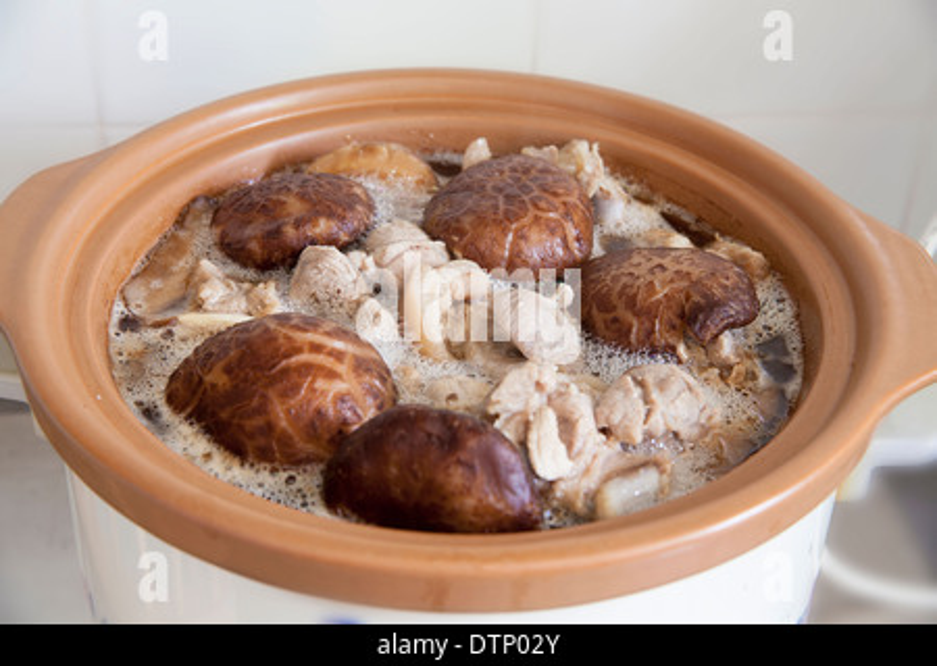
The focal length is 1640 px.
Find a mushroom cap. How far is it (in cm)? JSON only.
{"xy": [282, 388], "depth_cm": 39.7}
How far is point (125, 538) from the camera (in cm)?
38.7
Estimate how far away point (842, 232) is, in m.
0.449
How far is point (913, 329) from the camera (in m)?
0.413
